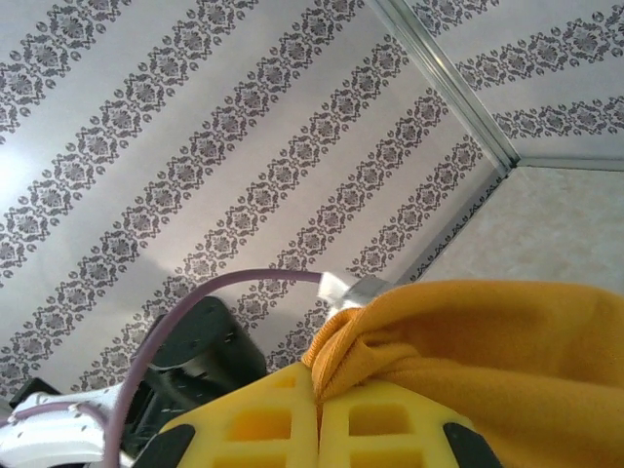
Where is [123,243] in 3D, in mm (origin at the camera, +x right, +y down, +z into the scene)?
(-340, 9, 688)

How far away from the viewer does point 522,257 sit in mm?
620

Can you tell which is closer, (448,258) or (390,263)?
(448,258)

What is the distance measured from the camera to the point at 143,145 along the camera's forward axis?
0.660 metres

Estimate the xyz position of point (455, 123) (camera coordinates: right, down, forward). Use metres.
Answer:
(0.303, -0.243, 0.806)

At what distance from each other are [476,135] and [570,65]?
0.264m

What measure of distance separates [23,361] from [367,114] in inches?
31.01

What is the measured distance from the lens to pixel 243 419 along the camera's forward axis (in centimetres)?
6.7

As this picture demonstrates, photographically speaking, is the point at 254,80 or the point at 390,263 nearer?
the point at 254,80

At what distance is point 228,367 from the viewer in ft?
0.744

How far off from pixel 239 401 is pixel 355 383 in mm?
23

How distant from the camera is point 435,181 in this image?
826 millimetres

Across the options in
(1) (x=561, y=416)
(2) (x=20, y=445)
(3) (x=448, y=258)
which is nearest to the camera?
(1) (x=561, y=416)

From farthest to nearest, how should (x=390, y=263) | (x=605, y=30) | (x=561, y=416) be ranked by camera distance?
(x=390, y=263)
(x=605, y=30)
(x=561, y=416)

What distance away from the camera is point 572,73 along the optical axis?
56.5 cm

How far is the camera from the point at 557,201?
2.106 feet

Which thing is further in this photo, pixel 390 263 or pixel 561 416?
pixel 390 263

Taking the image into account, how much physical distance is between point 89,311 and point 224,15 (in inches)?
22.79

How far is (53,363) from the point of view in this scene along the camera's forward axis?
703 mm

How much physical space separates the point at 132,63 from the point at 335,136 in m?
0.374

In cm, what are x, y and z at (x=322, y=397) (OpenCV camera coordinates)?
(0.2, 3.0, 7.2)

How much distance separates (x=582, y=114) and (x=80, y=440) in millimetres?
785

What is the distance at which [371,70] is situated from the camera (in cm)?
73.5
